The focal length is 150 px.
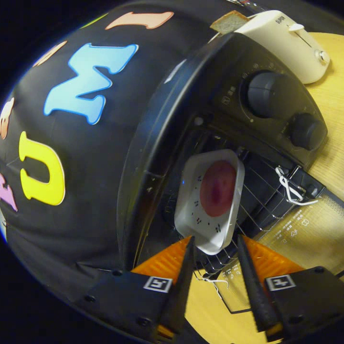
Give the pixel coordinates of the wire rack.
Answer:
(262,191)

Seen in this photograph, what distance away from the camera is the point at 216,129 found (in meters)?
0.09

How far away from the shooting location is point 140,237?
4.87 inches

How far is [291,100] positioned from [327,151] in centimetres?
12.3

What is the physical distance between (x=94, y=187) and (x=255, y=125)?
584mm

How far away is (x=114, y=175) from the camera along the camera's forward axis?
544 mm

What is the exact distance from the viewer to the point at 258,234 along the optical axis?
0.510ft

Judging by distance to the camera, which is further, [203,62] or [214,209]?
[214,209]

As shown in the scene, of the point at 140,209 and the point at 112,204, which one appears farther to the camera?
the point at 112,204

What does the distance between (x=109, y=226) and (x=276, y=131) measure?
0.70 m

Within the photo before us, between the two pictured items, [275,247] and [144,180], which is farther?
[275,247]

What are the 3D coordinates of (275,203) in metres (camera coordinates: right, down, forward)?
(0.116, 0.042, 0.143)

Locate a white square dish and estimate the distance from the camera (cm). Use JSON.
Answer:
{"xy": [188, 207], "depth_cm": 25.5}

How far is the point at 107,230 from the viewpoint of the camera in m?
0.61

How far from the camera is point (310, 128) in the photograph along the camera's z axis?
7.9 centimetres

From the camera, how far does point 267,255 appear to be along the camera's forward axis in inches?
3.25

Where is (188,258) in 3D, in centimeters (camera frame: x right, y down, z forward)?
(0.7, 7.7, 10.3)

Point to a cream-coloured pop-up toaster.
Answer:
(291, 42)

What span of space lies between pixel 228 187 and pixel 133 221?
0.399 feet

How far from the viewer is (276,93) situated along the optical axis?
0.211 ft
